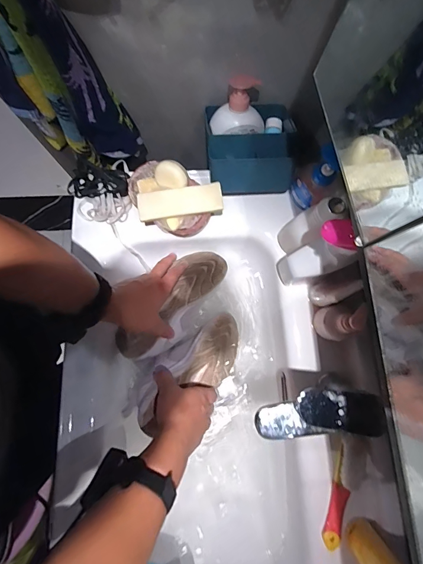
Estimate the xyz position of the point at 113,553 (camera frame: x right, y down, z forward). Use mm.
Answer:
(-92, 245, 403)

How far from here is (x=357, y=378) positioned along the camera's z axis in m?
0.63

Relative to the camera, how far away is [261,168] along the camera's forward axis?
1.894 ft

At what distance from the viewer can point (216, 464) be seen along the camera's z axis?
73.4 cm

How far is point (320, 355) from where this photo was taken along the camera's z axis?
64.0 centimetres

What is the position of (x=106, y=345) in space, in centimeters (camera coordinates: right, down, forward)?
(-17.6, 9.2, 63.2)

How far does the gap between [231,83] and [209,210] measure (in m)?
0.22

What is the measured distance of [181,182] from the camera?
57.8 cm

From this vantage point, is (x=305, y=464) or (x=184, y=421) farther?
(x=305, y=464)

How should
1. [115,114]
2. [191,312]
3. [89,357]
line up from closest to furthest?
[115,114] < [89,357] < [191,312]

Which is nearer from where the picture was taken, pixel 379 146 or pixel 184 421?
pixel 184 421

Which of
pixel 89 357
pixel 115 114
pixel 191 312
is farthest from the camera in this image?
pixel 191 312

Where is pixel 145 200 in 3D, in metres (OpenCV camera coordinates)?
(-0.110, -0.145, 0.572)

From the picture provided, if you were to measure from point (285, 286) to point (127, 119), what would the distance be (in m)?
0.43

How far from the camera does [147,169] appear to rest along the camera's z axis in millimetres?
602

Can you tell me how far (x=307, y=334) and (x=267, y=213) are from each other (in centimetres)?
22.6

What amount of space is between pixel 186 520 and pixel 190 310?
351 millimetres

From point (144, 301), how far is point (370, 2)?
1.892 feet

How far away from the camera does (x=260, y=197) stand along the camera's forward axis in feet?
2.14

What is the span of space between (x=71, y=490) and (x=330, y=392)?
0.41 m

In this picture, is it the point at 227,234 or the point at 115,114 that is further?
the point at 227,234

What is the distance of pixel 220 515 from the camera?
0.70 metres

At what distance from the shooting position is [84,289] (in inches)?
18.20
